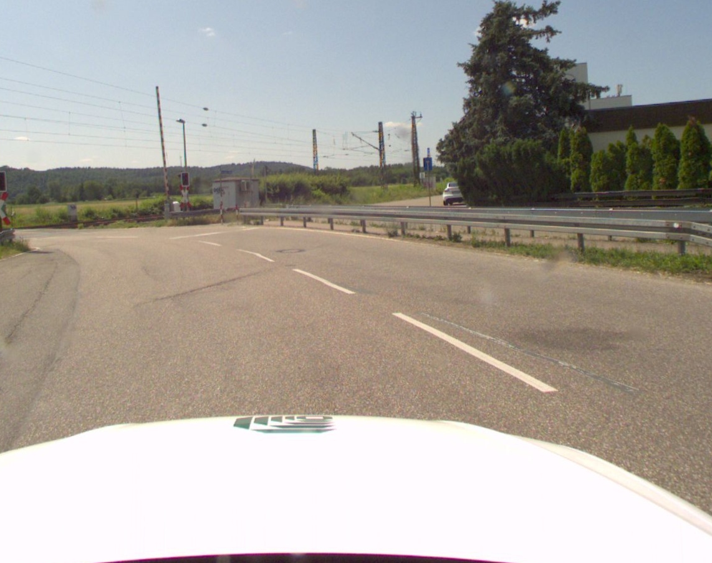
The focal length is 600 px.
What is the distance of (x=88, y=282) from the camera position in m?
10.5

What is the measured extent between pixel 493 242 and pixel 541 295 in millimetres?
5689

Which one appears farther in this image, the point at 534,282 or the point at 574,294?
the point at 534,282

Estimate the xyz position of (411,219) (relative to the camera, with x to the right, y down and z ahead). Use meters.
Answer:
(1.42, -1.70, 16.84)

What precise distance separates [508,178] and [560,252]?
14.8 metres

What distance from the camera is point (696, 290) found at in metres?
8.76

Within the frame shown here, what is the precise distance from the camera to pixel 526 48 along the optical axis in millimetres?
29699

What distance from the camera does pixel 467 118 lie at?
97.2 ft

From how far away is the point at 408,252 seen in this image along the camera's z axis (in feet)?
46.5

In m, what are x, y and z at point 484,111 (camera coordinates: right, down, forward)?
(6.03, -8.09, 29.12)

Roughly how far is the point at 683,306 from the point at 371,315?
12.0 feet

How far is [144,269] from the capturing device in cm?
1210

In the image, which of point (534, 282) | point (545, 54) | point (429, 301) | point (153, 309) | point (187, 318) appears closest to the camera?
point (187, 318)

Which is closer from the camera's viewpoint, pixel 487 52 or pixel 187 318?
pixel 187 318

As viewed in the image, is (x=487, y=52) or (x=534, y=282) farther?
(x=487, y=52)

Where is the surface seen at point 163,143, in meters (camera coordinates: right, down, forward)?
(-10.35, -7.22, 30.57)

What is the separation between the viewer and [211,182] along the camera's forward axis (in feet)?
118

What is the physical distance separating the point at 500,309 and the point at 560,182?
1889cm

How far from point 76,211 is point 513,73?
35.0 meters

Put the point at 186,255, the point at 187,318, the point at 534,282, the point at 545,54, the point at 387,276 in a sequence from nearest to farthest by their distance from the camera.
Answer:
the point at 187,318 → the point at 534,282 → the point at 387,276 → the point at 186,255 → the point at 545,54

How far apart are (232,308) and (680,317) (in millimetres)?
5173

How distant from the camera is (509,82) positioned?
2835cm

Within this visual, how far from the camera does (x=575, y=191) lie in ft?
81.5
